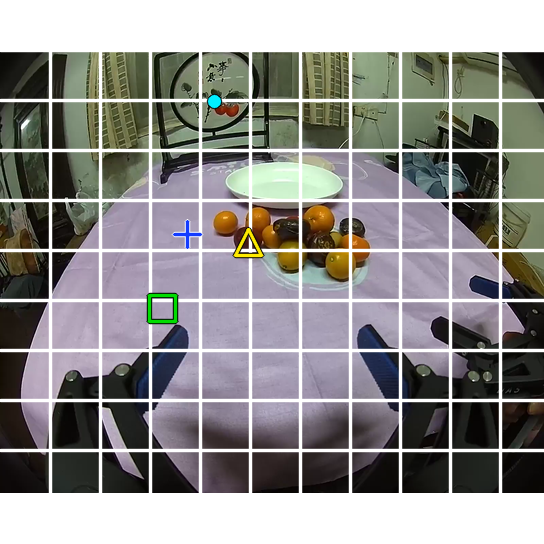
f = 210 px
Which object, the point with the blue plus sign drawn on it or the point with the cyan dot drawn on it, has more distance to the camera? point with the cyan dot drawn on it
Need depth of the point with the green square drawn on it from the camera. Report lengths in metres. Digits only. 0.222
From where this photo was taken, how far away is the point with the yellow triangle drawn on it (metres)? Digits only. 0.273
